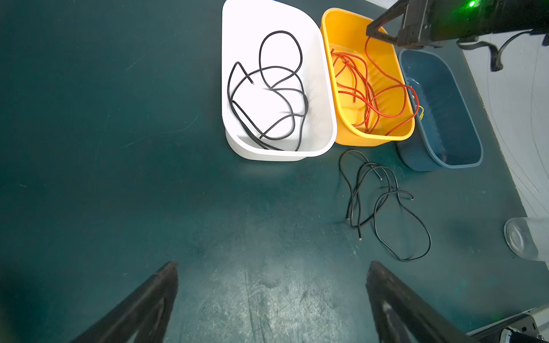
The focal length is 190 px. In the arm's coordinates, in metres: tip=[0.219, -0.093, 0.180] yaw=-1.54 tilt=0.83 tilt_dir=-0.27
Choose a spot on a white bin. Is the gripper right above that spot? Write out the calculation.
White bin: at (252, 18)
Going straight down, the gripper lands at: (228, 248)
Error right in the image ≈ 0.015 m
Error up in the image ≈ 0.336 m
Image right, in the arm's axes = (cos(yaw), sin(yaw)) = (cos(-1.54), sin(-1.54)) = (0.031, -1.000)
Image up, in the arm's axes = (-sin(yaw), cos(yaw)) = (1.000, 0.031)
Move = error right × image right + error up × image up = 0.015 × (0.031, -1.000) + 0.336 × (1.000, 0.031) = (0.336, -0.005) m
Target = tip + move = (0.219, -0.093) + (0.336, -0.005) = (0.555, -0.098) m
Length of the move = √(0.336² + (-0.005)²) = 0.336 m
Lined up (within 0.02 m)? 0.336 ≥ 0.02, so no
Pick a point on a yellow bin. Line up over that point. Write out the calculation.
Yellow bin: at (344, 25)
Going straight down, the gripper lands at: (228, 248)
Error right in the image ≈ 0.199 m
Error up in the image ≈ 0.384 m
Image right, in the arm's axes = (cos(yaw), sin(yaw)) = (cos(-1.54), sin(-1.54)) = (0.031, -1.000)
Image up, in the arm's axes = (-sin(yaw), cos(yaw)) = (1.000, 0.031)
Move = error right × image right + error up × image up = 0.199 × (0.031, -1.000) + 0.384 × (1.000, 0.031) = (0.390, -0.187) m
Target = tip + move = (0.219, -0.093) + (0.390, -0.187) = (0.609, -0.280) m
Length of the move = √(0.390² + (-0.187)²) = 0.433 m
Lined up before the move (within 0.02 m)? 0.433 ≥ 0.02, so no
